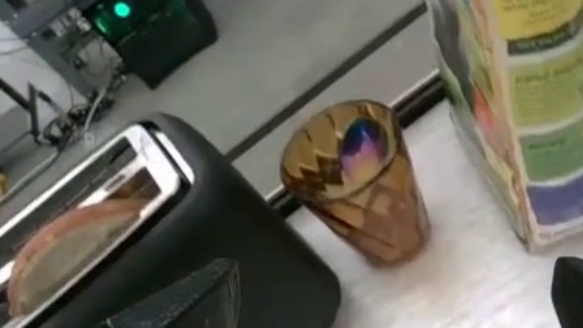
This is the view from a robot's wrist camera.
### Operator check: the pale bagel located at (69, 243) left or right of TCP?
left

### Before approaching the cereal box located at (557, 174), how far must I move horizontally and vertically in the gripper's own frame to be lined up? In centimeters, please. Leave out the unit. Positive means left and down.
[-10.9, +3.3]

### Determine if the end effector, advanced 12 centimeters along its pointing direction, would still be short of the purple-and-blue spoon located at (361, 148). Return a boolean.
true

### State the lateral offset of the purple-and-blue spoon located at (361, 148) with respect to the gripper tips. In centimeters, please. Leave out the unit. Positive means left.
+0.4

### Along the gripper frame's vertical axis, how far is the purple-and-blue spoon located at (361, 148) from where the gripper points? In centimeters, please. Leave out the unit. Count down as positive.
+3.1

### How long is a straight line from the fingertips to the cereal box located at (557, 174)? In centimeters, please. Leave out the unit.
21.4

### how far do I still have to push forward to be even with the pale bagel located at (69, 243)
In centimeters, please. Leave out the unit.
14.0

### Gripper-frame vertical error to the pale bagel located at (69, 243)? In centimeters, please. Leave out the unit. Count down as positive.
+5.7

